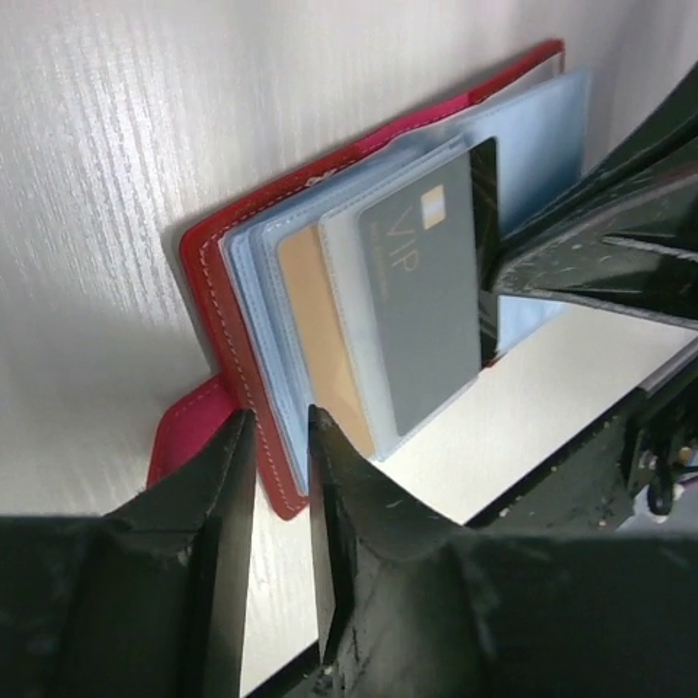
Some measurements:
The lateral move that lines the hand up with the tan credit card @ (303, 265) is 0.5 cm right.
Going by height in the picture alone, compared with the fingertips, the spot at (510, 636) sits lower.
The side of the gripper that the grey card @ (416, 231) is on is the right.
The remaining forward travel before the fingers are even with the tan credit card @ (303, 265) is 2.7 cm.
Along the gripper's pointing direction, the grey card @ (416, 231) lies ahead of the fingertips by 4.8 cm.
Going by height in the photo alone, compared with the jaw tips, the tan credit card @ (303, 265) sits higher.
